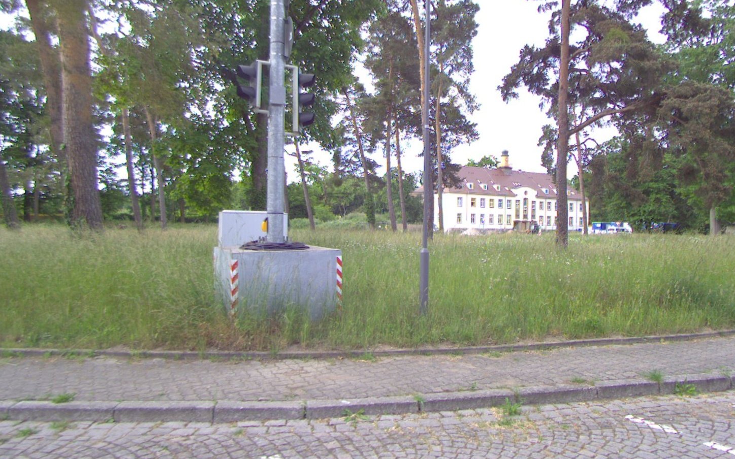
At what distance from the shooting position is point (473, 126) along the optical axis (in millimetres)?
56124

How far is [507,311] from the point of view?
6.91 meters

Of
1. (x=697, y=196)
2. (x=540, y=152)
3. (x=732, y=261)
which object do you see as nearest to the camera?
(x=732, y=261)

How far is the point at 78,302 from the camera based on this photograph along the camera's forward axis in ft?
21.1

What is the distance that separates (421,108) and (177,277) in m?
3.48

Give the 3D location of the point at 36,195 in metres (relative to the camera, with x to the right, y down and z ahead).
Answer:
(-49.76, -4.93, 77.16)

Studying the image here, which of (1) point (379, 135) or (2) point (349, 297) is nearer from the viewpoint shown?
(2) point (349, 297)

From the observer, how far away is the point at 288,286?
241 inches

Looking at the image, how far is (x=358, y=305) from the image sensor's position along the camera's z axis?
6.77m

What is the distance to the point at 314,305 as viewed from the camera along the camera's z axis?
6.39 metres

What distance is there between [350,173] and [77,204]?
53.1 metres

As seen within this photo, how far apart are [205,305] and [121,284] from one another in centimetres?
156

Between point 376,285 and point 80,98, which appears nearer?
point 376,285

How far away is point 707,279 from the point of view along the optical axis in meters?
7.74

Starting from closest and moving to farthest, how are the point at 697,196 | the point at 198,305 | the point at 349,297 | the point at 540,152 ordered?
1. the point at 198,305
2. the point at 349,297
3. the point at 697,196
4. the point at 540,152

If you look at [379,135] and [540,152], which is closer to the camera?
[379,135]

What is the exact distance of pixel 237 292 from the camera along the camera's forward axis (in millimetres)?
5876

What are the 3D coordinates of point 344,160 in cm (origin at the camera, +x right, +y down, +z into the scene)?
(-281, -828, 6269)

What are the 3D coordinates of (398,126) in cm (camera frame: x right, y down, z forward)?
(322, -1017, 5099)

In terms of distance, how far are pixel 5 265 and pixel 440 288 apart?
5771 millimetres

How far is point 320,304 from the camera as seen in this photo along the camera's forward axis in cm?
621

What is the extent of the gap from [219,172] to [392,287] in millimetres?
14660

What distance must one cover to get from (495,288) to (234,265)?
3.59m
